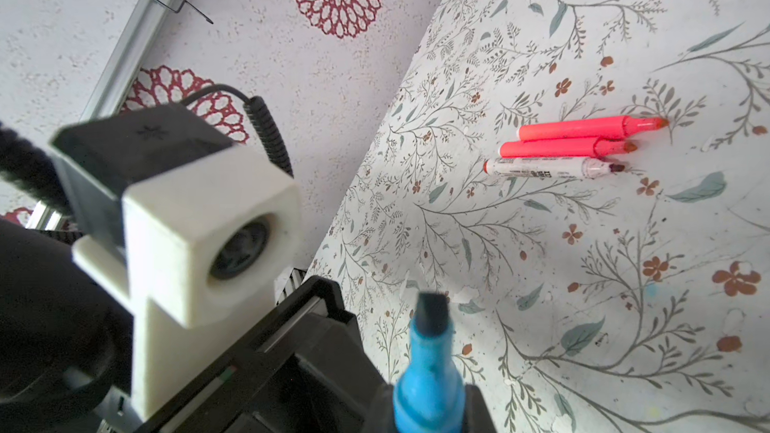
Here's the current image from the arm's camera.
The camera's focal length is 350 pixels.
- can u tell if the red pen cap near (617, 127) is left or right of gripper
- Right.
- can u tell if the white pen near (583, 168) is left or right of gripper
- Right.
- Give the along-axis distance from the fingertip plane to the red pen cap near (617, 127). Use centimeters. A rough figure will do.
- ~17 centimeters.
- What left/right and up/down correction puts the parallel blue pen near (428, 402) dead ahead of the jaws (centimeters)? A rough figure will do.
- Right by 0 centimeters, up by 3 centimeters.
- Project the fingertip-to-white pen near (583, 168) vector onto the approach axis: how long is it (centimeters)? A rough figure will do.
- ~17 centimeters.
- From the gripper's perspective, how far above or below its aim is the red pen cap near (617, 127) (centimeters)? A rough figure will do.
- Up by 3 centimeters.
